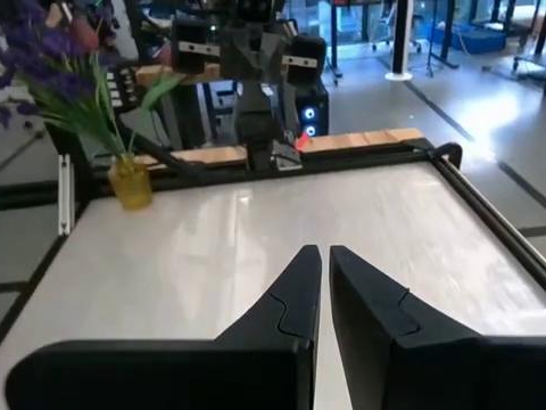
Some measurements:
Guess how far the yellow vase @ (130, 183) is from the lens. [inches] roughly 28.1 inches
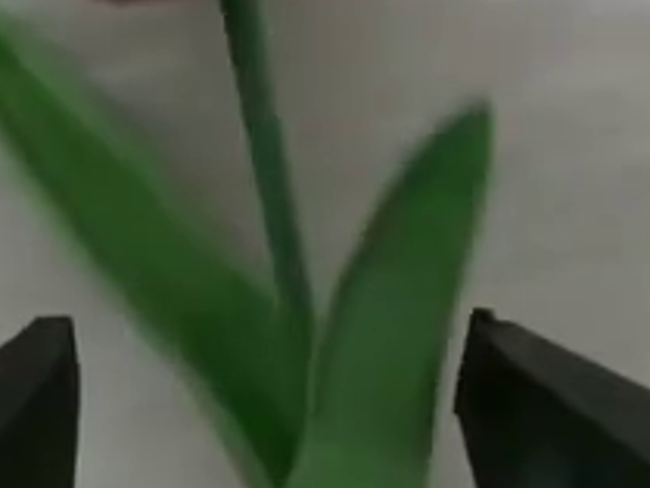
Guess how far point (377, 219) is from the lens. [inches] roughly 5.3 inches
